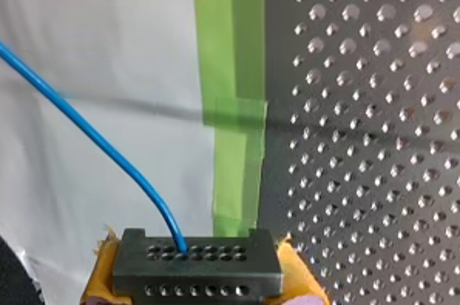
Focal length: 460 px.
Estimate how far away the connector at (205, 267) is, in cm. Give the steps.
Actual size ≈ 4.1 cm
Opposite edges: (113, 267), (278, 267)
Apparent size = 278 - 113 = 165 px
Depth = focal length · actual size / apparent size = 460 · 4.1 / 165 = 11.4 cm
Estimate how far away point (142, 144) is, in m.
0.408
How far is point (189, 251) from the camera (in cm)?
12.2
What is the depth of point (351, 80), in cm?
30.0
